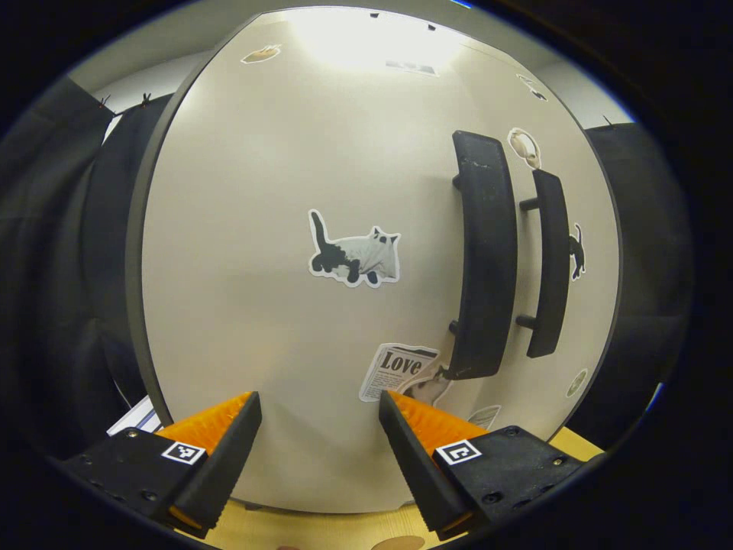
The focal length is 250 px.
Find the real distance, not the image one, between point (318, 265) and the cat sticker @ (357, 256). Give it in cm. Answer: 2.3 cm
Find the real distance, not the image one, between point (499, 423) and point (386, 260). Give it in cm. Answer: 21.7 cm
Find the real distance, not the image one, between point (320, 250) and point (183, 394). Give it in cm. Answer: 16.6 cm
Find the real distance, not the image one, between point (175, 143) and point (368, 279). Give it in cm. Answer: 18.3 cm
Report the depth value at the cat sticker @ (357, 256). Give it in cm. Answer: 13.6 cm
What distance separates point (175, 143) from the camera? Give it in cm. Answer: 11.4 cm
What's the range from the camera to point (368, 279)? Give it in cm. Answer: 13.8 cm
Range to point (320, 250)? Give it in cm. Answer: 13.4 cm
